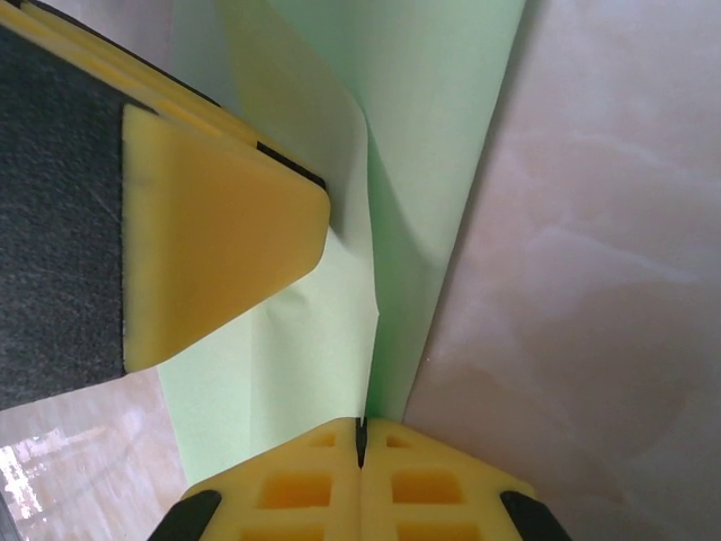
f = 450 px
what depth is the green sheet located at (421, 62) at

7.9cm

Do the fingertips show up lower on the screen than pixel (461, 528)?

no

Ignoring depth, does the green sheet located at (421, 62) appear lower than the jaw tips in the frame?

no

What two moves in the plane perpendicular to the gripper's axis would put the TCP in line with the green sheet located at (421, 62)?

right by 1.0cm, up by 7.2cm

